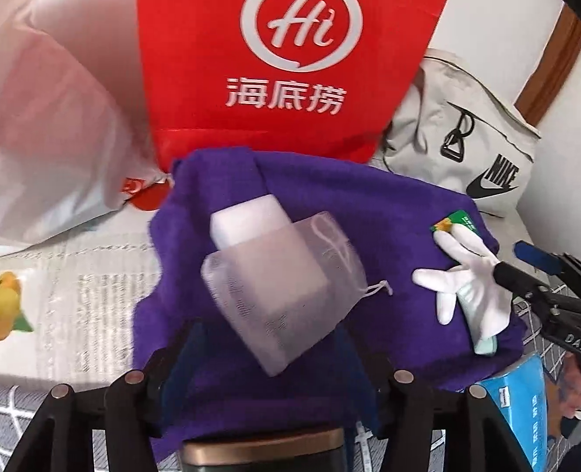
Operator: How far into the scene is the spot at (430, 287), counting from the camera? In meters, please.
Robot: 0.226 m.
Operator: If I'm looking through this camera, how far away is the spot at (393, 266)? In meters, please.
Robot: 0.238 m.
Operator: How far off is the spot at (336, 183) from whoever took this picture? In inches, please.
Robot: 10.1 in.
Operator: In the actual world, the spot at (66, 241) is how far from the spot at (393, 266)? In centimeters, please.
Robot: 29.7 cm.
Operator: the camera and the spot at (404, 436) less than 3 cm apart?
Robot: Nope.
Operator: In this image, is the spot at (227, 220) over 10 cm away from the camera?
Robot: Yep.
